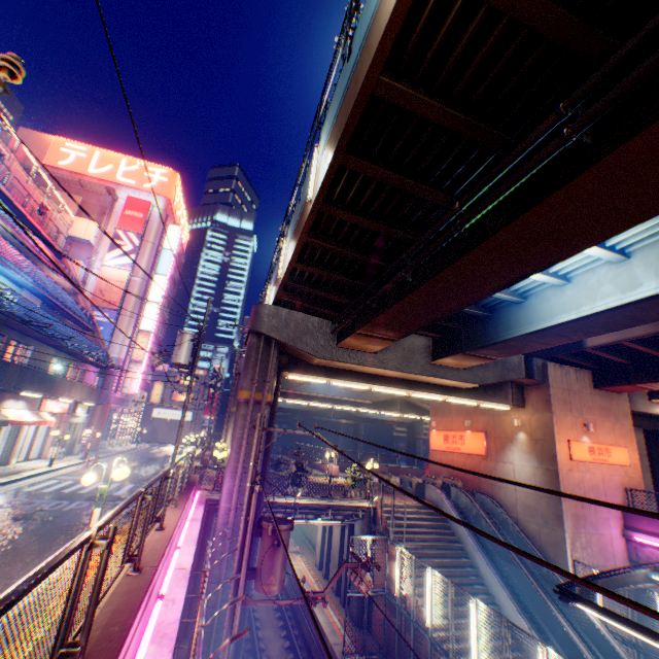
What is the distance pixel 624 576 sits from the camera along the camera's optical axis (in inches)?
335

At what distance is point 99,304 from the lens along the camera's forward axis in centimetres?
3353

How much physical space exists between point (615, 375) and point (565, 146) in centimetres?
1980

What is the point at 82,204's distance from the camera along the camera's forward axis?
3653cm

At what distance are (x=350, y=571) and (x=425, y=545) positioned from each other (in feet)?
31.0

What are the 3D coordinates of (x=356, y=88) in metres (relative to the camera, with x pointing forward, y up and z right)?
(6.09, 4.46, 0.50)

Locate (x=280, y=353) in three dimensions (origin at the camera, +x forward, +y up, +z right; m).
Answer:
(16.92, -1.24, -2.51)

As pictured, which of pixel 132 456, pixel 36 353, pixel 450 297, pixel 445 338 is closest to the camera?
pixel 450 297

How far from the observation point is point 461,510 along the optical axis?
20.7m

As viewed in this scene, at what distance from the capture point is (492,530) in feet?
60.1

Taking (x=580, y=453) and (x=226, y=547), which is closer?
(x=226, y=547)

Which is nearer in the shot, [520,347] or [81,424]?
[520,347]

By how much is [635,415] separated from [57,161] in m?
59.4

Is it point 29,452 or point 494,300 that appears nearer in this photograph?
point 494,300

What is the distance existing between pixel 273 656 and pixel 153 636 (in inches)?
643

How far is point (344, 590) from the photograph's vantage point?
65.5ft

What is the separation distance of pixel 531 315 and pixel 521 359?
8951mm

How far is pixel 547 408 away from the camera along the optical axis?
755 inches

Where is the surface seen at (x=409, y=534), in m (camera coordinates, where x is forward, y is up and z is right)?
(17.34, -10.81, 4.20)

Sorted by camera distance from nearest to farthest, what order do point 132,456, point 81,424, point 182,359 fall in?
point 182,359
point 81,424
point 132,456

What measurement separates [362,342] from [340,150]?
9.66 meters

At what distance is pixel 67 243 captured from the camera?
3500 centimetres

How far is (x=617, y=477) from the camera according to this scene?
62.5 ft
